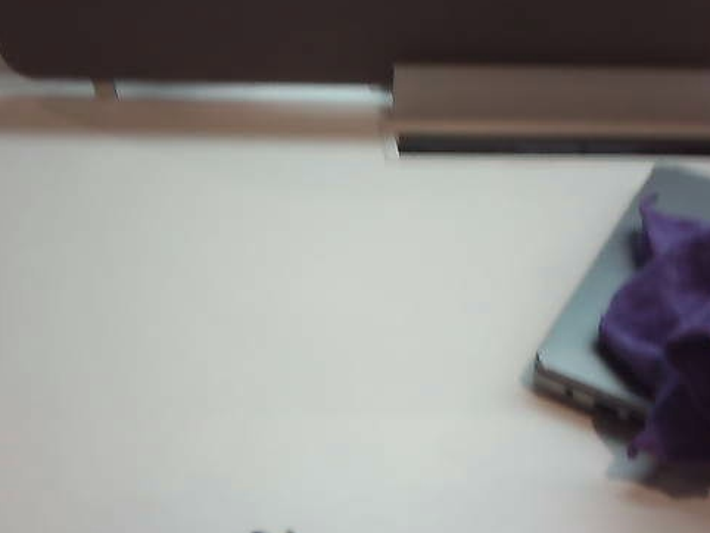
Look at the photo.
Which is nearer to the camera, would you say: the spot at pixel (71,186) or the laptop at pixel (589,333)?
the laptop at pixel (589,333)
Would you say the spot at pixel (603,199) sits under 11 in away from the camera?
no
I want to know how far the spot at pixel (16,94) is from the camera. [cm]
approx. 78 cm
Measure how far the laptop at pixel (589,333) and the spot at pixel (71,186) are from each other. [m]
approx. 0.45 m
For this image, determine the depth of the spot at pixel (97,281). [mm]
approx. 467 mm
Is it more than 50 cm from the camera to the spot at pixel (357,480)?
no
